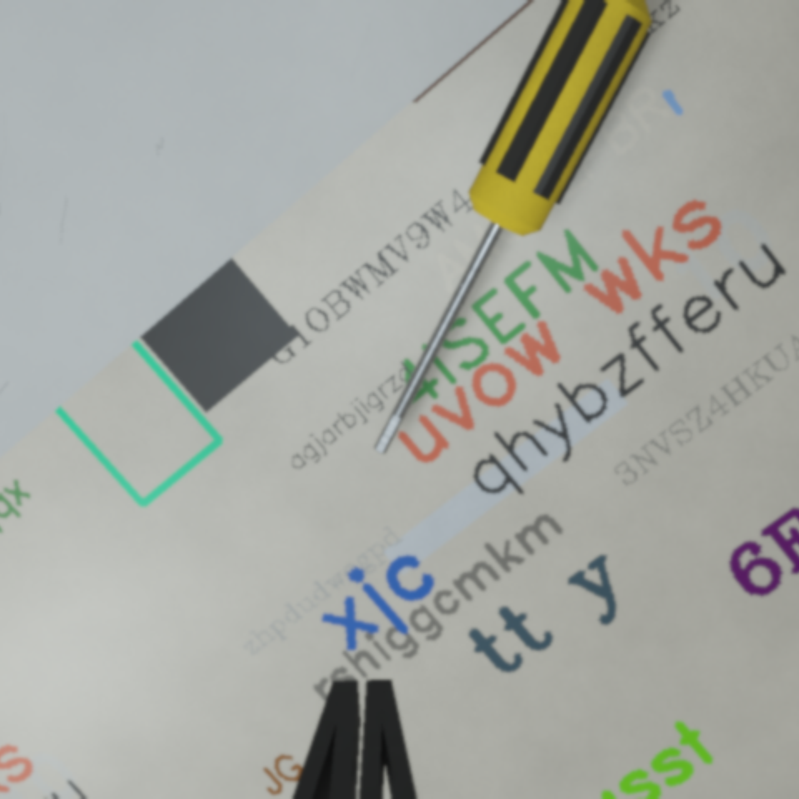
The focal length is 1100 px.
The vertical component of the screwdriver's offset from the gripper axis, in the wrist image, is 43 mm up.
The vertical component of the surface at (x=531, y=749)'s offset from the gripper axis, in the wrist image, is 114 mm down.
The vertical component of the surface at (x=373, y=54)'s offset from the gripper axis, in the wrist image, is 57 mm up.
Measured against the claw, the screwdriver lies right.
To grasp the surface at (x=298, y=491), the jaws have to slide left.
Centering the tool tip on the surface at (x=531, y=749) calls for a sideways translation of 36 mm to the right.
Counting only the direction the gripper points, the screwdriver is ahead of the jaw tips by 126 mm.
